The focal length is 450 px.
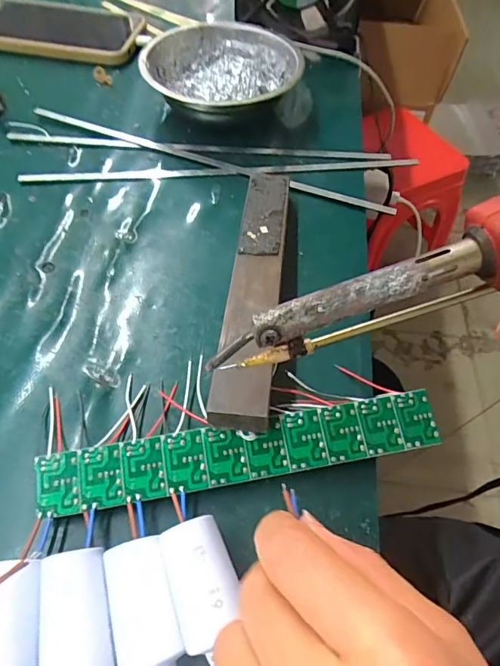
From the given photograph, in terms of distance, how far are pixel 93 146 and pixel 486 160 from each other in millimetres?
1401

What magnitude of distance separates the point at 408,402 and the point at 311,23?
42.4 centimetres

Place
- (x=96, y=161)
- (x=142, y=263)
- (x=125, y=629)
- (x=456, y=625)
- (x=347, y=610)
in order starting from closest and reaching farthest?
1. (x=347, y=610)
2. (x=456, y=625)
3. (x=125, y=629)
4. (x=142, y=263)
5. (x=96, y=161)

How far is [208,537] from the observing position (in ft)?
0.57

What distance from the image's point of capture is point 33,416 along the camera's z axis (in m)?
0.23

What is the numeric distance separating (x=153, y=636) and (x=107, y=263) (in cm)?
20.6

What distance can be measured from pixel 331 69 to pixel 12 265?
1.181 ft

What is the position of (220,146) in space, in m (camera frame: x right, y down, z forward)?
(-0.023, -0.148, 0.358)

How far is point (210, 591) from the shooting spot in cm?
16.4

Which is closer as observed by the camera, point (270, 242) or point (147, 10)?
point (270, 242)

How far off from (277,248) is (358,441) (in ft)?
0.39

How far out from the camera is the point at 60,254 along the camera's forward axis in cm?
29.4

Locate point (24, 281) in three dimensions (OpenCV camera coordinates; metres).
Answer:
(-0.141, -0.032, 0.281)

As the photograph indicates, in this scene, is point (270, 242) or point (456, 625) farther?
point (270, 242)

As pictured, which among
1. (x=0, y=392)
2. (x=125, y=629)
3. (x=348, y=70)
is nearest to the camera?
(x=125, y=629)

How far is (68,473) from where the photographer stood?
0.20m

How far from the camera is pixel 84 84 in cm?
41.1

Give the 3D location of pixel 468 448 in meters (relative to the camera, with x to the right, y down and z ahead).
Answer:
(0.472, 0.250, 0.969)

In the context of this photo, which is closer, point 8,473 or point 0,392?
point 8,473

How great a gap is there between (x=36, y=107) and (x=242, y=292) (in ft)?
0.92

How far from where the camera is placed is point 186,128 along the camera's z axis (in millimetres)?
375

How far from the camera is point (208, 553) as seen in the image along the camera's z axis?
0.17m

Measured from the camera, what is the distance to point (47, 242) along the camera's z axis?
0.30 metres
